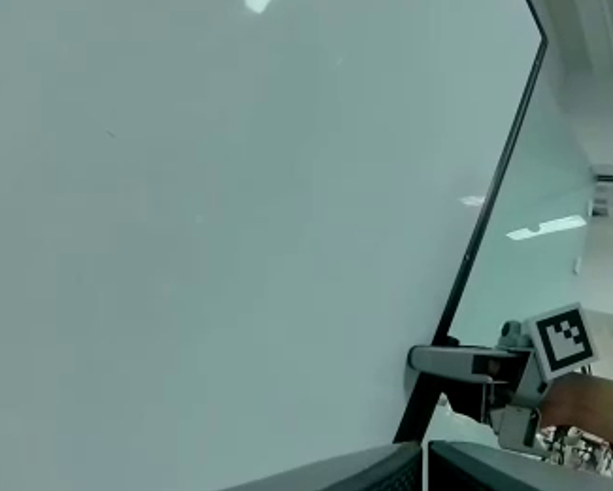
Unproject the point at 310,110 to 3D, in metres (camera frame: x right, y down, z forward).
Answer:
(-0.001, -0.092, 0.201)

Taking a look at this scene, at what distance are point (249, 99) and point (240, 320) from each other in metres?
0.135

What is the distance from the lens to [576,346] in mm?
171

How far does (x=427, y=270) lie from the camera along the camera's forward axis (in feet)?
0.845

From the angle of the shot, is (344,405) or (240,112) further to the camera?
(344,405)

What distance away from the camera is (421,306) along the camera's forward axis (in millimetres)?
256

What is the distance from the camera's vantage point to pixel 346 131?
8.45 inches

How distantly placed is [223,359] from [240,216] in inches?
3.50

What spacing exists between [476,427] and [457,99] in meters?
0.931

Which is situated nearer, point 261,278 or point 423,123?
point 261,278

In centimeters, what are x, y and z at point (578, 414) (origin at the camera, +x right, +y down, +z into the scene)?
(26.0, 16.4, 16.1)

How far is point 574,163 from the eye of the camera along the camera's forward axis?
925mm

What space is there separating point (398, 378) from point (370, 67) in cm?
27.9

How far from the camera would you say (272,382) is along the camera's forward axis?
0.195 meters

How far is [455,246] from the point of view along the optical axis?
275mm

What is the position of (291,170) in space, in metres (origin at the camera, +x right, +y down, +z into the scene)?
(-0.011, -0.049, 0.199)

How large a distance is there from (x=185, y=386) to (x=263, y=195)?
0.126 metres

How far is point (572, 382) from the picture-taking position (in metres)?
0.171

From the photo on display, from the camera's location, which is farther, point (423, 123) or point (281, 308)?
point (423, 123)

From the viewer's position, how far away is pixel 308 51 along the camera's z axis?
0.642 ft

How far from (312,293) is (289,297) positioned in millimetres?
17
